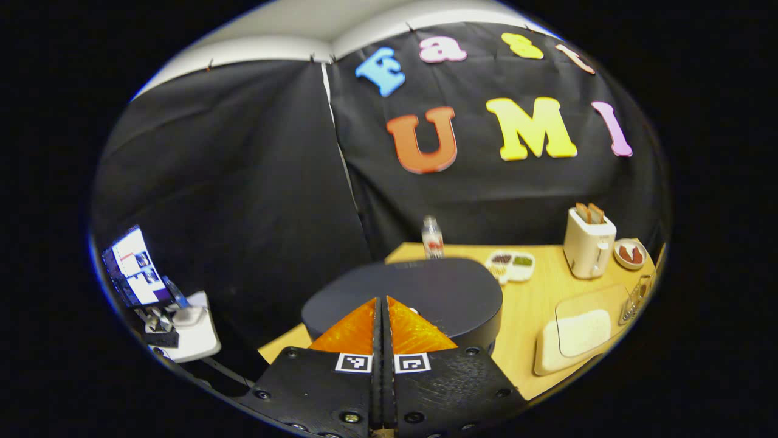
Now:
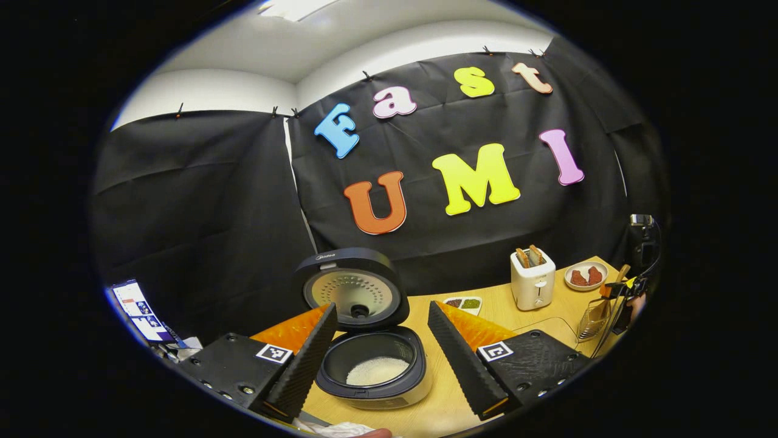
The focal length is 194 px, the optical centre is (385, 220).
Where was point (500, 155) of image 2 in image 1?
[556, 110]
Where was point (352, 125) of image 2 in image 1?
[397, 66]
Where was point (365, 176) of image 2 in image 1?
[412, 111]
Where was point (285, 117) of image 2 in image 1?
[323, 63]
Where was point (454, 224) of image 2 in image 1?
[507, 172]
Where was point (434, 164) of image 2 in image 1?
[488, 105]
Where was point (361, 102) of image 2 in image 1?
[406, 48]
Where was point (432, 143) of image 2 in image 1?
[485, 87]
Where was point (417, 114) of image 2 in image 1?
[467, 62]
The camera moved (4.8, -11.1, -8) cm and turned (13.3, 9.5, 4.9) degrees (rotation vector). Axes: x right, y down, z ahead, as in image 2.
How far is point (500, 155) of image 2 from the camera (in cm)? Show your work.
Match in image 1: (556, 110)
Lens distortion: too large to triangulate
Depth by eye ≈ 67.5 cm
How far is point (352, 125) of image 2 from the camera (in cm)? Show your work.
Match in image 1: (397, 66)
Lens distortion: too large to triangulate
Depth by eye ≈ 92.7 cm
